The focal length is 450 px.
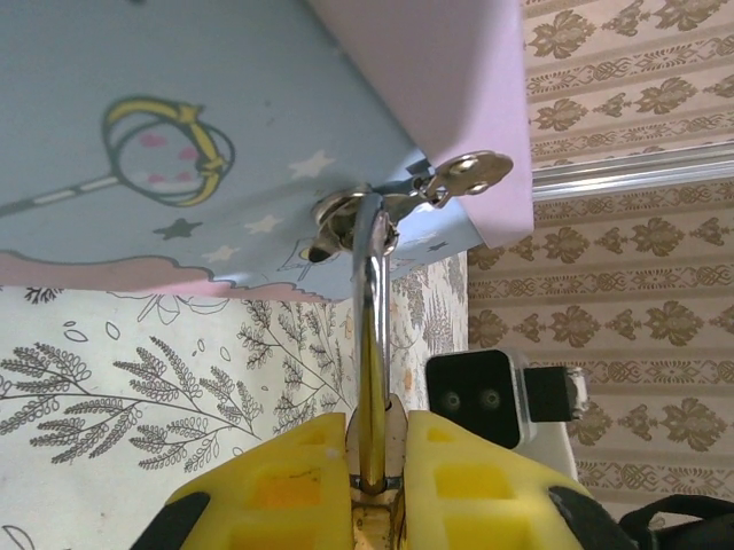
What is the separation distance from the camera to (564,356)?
0.68m

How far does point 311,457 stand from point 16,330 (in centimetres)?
7.5

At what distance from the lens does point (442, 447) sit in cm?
7.6

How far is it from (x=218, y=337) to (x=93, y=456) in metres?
0.06

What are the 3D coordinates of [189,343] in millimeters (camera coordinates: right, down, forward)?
(-60, 22, 147)

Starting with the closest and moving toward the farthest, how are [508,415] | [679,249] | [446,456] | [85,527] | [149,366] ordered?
1. [446,456]
2. [85,527]
3. [149,366]
4. [508,415]
5. [679,249]

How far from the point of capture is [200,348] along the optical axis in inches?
5.94

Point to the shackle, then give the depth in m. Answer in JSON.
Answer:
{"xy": [369, 321], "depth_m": 0.065}

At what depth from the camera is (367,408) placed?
7.0 cm

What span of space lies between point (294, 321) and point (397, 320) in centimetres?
16.0

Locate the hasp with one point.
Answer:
(350,221)

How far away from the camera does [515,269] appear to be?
76.2cm

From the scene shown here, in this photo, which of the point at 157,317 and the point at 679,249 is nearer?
the point at 157,317

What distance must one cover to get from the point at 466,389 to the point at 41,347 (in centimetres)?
15.0

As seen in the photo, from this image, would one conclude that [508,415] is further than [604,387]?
No

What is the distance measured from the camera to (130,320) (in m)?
0.13

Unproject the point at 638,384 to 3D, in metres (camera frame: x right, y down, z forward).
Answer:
(0.382, 0.156, 0.633)

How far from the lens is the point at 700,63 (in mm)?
559

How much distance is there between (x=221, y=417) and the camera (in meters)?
0.16
